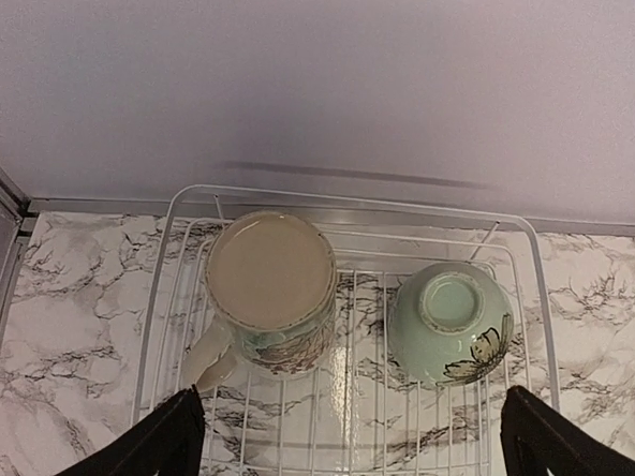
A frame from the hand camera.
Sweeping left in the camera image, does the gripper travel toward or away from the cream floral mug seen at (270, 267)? toward
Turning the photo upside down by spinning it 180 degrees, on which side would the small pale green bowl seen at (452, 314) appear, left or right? left
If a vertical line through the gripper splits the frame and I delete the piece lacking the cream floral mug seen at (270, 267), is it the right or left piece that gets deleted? right
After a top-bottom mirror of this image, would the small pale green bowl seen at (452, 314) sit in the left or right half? right
